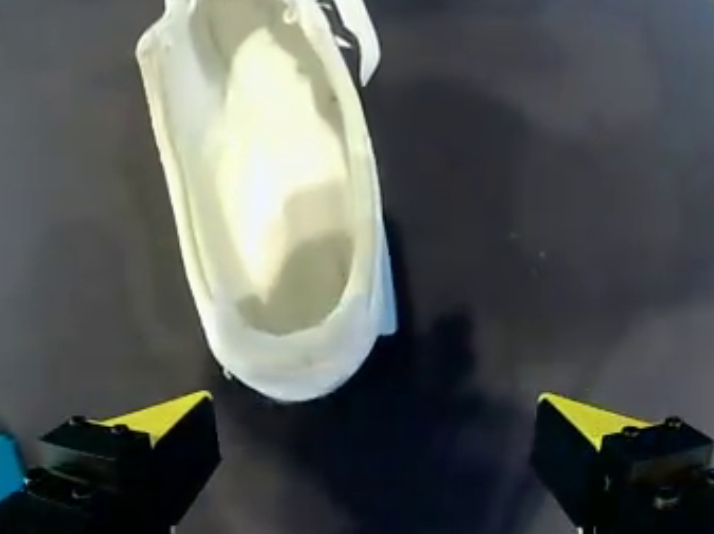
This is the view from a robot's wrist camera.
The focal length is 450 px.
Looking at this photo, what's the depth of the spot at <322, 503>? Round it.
23 cm
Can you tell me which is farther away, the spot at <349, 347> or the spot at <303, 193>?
the spot at <303, 193>
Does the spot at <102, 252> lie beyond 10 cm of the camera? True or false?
true
